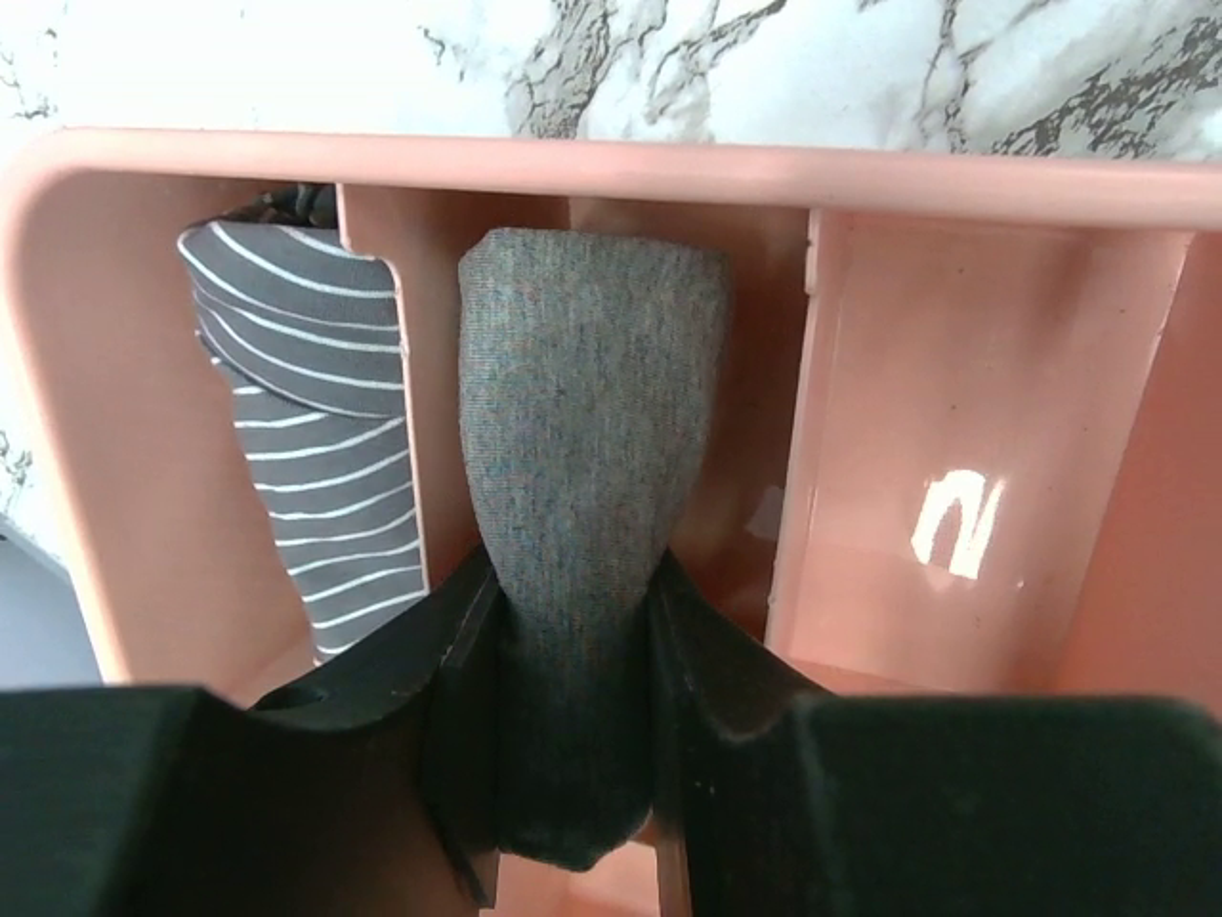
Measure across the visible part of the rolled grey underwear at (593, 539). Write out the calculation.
Actual size ~ 9.5 cm
Endpoints: (593, 235), (593, 862)
Size in pixels = 862 - 235 = 627 px
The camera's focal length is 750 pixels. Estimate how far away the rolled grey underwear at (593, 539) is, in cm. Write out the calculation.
Distance from the camera = focal length * actual size / size in pixels = 750 * 9.5 / 627 = 11.4 cm
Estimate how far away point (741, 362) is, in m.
0.164
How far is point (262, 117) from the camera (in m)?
0.182
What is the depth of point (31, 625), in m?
0.312
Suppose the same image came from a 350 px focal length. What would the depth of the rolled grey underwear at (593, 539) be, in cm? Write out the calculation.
Distance from the camera = focal length * actual size / size in pixels = 350 * 9.5 / 627 = 5.3 cm
